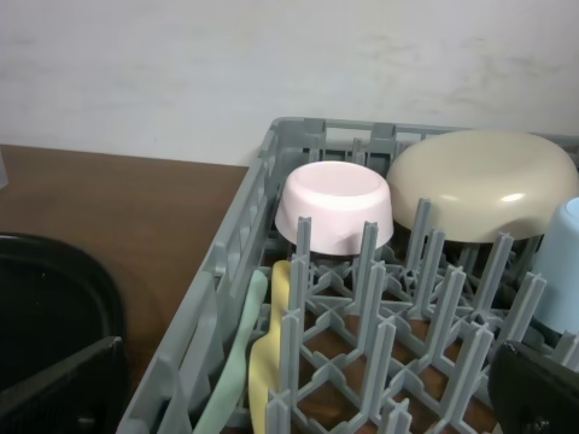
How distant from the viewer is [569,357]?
21.0 centimetres

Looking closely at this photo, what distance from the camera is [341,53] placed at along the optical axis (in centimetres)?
54.1

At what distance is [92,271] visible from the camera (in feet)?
1.23

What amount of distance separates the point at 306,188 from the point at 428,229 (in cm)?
12.2

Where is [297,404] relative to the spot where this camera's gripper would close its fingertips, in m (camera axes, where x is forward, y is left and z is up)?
(0.171, -0.001, -0.093)

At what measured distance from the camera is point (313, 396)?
271mm

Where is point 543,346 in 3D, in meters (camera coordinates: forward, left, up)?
(0.291, -0.197, -0.101)

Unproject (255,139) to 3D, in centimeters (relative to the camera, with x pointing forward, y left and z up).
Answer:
(62.5, 5.4, 12.3)

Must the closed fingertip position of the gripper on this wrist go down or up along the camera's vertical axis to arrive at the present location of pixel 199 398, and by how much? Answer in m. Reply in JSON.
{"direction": "down", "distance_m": 0.070}

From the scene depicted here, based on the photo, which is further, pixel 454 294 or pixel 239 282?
pixel 239 282

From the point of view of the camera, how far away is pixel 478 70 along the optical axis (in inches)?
20.44

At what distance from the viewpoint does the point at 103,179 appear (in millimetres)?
594

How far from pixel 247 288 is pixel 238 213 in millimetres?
72

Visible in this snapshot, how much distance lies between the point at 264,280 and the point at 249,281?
0.01 m

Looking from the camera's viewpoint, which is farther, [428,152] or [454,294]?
[428,152]

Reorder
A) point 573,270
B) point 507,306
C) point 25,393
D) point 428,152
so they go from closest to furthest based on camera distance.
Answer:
point 25,393, point 573,270, point 507,306, point 428,152

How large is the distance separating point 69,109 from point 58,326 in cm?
45.2

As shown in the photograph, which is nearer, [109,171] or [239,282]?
[239,282]

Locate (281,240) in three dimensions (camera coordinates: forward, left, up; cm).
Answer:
(42.6, 0.8, -2.5)

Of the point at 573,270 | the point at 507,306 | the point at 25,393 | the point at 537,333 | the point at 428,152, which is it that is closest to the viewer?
the point at 25,393

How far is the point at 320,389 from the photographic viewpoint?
0.898ft

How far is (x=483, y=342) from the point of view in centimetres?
20.9

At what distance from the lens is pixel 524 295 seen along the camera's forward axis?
258 millimetres

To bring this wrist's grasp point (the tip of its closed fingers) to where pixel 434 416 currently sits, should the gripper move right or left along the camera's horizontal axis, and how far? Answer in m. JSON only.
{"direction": "right", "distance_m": 0.093}

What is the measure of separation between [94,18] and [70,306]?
1.447 feet

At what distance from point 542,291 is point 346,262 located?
0.531ft

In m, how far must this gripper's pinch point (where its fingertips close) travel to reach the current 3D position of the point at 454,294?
0.20
